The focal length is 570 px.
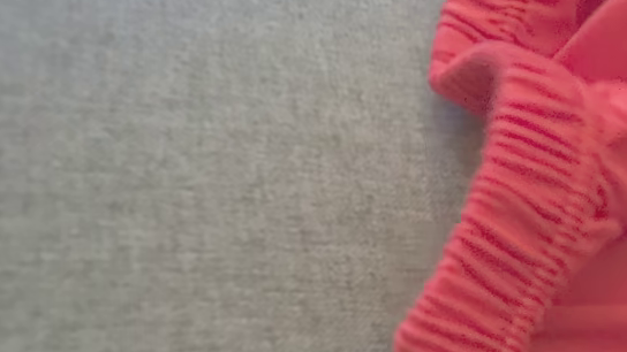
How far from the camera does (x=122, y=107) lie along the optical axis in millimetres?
110

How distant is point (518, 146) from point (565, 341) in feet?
0.121

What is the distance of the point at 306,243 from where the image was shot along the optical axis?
0.101 m

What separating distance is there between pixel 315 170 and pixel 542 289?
4.8cm

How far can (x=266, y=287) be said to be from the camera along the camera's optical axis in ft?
0.311

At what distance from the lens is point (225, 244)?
0.098m

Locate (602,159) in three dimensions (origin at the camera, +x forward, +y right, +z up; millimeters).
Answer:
(87, 47, 4)

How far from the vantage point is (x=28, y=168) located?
0.328ft

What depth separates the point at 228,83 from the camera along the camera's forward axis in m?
0.118

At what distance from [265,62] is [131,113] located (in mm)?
28

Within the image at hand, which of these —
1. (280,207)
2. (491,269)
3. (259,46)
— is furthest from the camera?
(259,46)

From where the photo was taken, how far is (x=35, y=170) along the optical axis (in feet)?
0.327

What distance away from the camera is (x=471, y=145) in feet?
0.398

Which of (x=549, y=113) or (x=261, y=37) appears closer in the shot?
(x=549, y=113)

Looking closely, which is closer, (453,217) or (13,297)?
(13,297)

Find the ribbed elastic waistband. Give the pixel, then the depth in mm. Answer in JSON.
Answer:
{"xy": [507, 246], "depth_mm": 82}

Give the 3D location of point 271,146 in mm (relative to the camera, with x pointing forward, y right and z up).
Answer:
(111, -7, 5)

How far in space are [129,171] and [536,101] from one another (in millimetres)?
67
